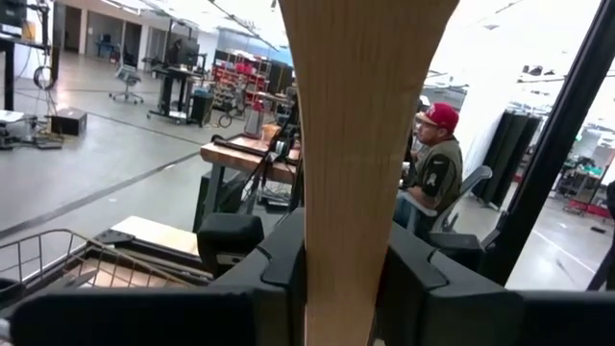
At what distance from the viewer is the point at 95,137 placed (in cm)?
390.9

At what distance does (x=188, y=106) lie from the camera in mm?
5027

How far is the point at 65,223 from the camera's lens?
2139 mm

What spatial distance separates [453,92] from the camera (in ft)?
14.46

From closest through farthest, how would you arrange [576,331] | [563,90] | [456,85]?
[576,331] < [563,90] < [456,85]

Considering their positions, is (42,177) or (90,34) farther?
(90,34)

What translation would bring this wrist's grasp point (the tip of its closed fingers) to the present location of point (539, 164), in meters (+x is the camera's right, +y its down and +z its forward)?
(0.353, -0.036, 0.377)

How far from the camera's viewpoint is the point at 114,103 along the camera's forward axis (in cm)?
502.9

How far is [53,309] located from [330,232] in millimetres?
56

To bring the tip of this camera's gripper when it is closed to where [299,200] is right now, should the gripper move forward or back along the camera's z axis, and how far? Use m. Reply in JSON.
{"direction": "forward", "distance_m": 0.455}

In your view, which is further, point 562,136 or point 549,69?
point 549,69

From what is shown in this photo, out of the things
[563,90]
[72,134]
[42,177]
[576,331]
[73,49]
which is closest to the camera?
[576,331]

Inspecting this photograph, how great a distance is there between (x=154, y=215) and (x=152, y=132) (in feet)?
8.79

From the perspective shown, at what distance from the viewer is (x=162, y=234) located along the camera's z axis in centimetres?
72.2

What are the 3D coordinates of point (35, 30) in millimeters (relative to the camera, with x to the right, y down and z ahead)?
(-3061, -1616, 3435)

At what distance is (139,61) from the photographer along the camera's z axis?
520.1 cm

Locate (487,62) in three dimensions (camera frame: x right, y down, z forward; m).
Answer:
(2.408, -1.519, 4.171)

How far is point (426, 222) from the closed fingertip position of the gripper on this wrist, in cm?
190.3

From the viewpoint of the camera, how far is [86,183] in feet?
9.07

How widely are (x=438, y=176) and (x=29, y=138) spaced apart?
3905 mm

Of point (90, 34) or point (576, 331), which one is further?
point (90, 34)

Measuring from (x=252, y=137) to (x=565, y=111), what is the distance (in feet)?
6.16

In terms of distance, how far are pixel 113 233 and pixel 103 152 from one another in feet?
11.45

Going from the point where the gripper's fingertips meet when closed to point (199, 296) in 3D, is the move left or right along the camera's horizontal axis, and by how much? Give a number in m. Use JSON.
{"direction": "left", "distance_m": 0.023}

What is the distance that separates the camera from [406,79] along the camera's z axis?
6.3cm

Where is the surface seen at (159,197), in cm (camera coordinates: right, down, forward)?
(-136.4, 20.3, 282.3)

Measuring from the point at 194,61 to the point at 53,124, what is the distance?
2.16 meters
